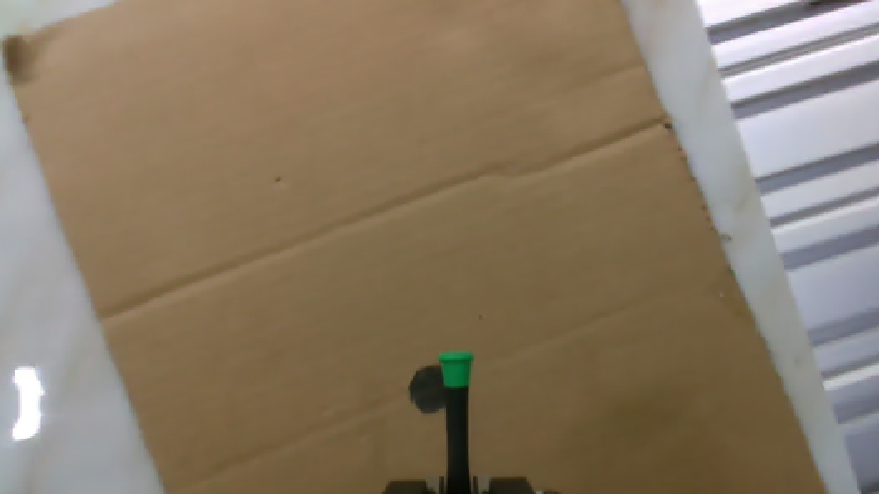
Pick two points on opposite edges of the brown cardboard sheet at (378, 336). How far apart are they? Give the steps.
True span ≈ 28.6 cm
Edge pixels: (142, 427), (706, 211)
Apparent span = sqrt((706 - 142)^2 + (427 - 211)^2) = 604 px
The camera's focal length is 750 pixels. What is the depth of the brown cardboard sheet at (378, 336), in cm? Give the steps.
Distance from the camera = focal length * true span / apparent span = 750 * 28.6 / 604 = 35.5 cm
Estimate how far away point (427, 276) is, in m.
0.357
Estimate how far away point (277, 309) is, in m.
0.355
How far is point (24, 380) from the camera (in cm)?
35.7
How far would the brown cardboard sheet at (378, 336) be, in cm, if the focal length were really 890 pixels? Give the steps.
Distance from the camera = focal length * true span / apparent span = 890 * 28.6 / 604 = 42.1 cm
